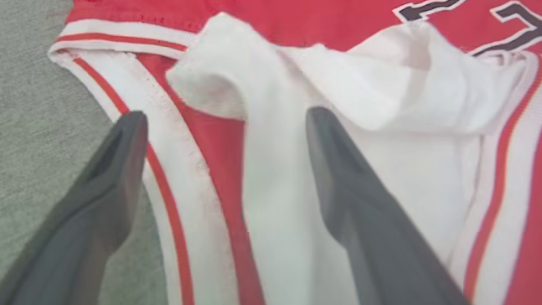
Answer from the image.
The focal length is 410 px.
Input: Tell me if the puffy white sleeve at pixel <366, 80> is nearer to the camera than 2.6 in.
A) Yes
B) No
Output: B
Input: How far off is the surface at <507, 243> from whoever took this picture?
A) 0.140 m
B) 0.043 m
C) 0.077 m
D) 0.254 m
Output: A
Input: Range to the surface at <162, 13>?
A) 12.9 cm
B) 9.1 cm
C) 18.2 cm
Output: C
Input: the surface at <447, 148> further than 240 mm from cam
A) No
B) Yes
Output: A
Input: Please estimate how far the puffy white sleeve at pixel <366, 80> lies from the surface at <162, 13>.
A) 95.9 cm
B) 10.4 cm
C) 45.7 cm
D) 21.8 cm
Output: B
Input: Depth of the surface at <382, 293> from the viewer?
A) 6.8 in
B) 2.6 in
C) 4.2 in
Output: B
